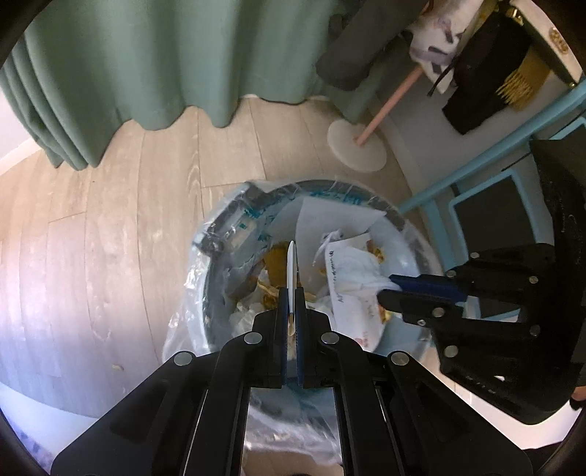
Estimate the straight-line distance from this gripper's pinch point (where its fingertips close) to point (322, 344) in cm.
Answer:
5.6

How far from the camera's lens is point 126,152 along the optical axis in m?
0.425

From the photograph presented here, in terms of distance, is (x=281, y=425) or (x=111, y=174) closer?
(x=281, y=425)

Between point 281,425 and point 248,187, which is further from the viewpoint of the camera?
point 248,187

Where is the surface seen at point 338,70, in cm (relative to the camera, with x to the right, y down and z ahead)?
(9.7, -34.3, 36.2)

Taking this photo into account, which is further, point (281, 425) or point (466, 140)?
point (466, 140)

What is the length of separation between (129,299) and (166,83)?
48.8 cm

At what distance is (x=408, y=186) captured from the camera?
2.207 ft

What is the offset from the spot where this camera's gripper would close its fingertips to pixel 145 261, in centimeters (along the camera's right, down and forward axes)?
(-28.8, 1.4, 24.7)

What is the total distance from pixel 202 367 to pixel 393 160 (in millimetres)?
768

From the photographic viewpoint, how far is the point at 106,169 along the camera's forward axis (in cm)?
39.6

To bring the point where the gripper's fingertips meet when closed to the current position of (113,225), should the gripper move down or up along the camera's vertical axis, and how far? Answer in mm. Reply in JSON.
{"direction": "up", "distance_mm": 61}

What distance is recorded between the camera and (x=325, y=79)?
401mm

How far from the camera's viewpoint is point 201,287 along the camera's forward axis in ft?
0.516

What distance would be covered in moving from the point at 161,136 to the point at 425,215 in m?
0.774

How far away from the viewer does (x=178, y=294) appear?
0.381 m

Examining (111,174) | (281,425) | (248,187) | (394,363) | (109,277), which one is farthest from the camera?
(111,174)

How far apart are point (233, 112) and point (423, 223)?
0.634 m

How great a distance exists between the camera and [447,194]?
0.432 metres

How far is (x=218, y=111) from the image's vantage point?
0.480 meters

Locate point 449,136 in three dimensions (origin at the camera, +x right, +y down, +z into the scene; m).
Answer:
(0.466, -0.296, 0.493)

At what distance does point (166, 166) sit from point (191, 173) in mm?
68

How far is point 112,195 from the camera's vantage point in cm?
38.8

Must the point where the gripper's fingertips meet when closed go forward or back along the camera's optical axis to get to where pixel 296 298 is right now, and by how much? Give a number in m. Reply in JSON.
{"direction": "back", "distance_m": 0.021}

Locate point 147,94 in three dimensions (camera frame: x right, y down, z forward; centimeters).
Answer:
(-33.9, -33.7, 37.1)

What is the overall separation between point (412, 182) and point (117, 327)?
90.2cm

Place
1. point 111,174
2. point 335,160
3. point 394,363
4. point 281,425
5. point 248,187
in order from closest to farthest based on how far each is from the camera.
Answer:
1. point 394,363
2. point 281,425
3. point 248,187
4. point 111,174
5. point 335,160
